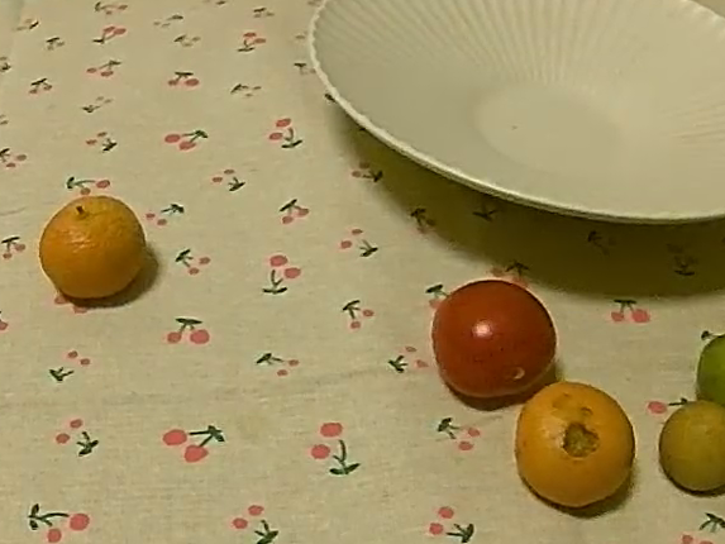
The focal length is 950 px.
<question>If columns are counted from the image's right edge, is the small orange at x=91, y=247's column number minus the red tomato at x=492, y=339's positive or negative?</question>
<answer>positive</answer>
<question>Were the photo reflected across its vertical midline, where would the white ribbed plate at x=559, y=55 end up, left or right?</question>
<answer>left</answer>
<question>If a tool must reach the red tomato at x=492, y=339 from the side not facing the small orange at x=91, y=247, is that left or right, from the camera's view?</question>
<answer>right</answer>
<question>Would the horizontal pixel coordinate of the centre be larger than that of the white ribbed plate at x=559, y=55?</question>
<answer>no</answer>
